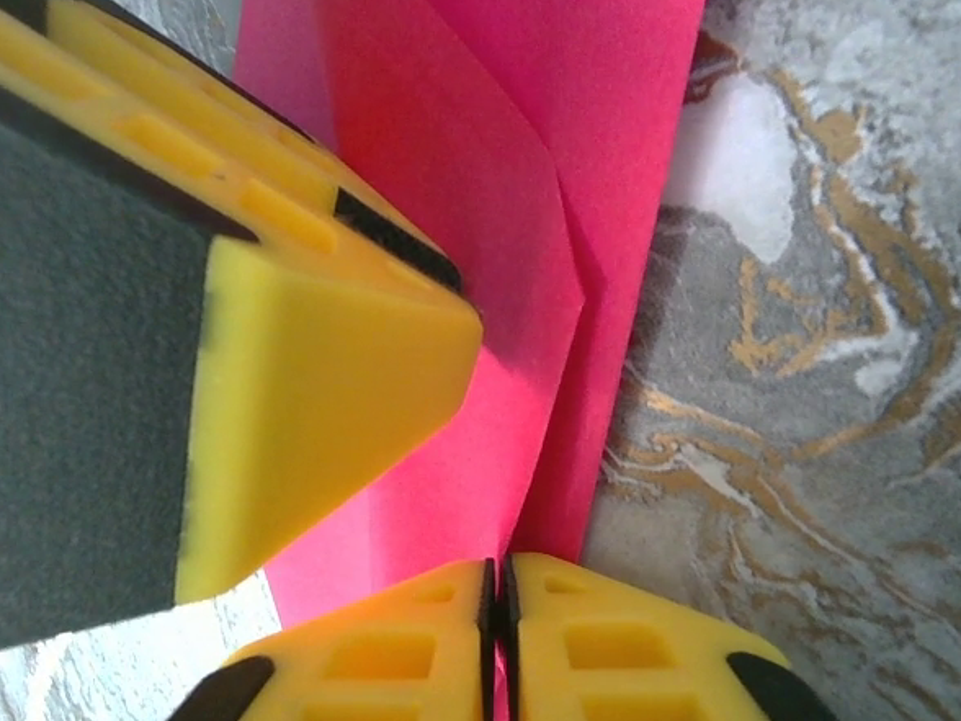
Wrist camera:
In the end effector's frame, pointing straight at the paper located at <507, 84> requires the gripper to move up.
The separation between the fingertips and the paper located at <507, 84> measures 3in.
